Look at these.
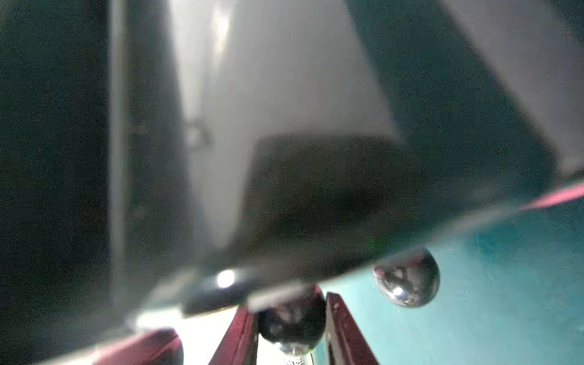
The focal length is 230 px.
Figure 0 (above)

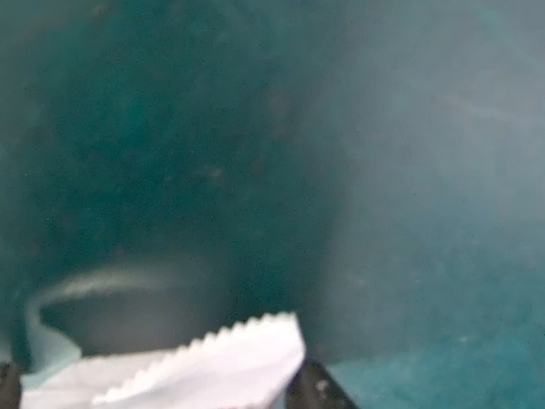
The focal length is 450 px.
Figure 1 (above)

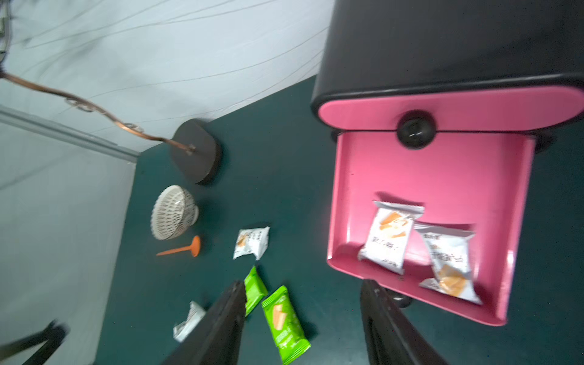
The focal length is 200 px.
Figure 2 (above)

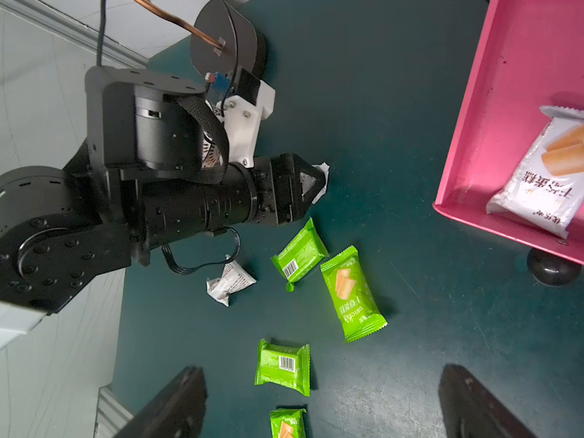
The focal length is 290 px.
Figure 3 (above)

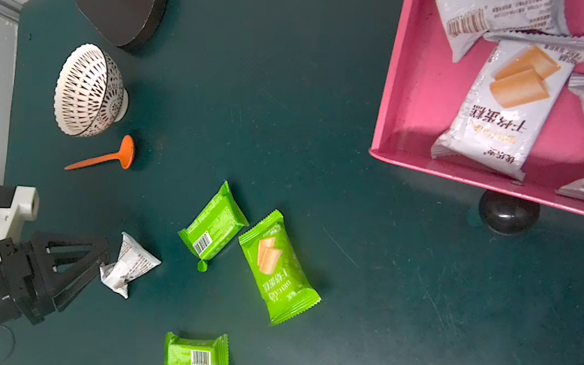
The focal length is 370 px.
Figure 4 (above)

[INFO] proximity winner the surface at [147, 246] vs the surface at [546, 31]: The surface at [546, 31].
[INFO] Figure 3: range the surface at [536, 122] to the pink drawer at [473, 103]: 0.047 m.
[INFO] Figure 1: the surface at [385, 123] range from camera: 0.093 m.
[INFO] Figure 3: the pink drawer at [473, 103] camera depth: 0.206 m.
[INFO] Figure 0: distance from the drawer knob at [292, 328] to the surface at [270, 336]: 0.009 m.
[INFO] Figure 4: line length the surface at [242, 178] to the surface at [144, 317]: 0.198 m.
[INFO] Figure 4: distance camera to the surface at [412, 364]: 0.294 m.
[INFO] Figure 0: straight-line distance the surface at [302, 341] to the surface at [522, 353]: 0.100 m.
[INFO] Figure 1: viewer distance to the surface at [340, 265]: 0.104 m.
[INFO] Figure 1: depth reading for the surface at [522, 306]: 0.120 m.
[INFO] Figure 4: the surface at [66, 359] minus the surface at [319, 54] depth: 0.085 m.
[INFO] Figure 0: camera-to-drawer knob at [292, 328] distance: 0.086 m.
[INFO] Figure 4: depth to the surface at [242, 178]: 0.385 m.
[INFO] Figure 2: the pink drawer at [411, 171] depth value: 0.246 m.
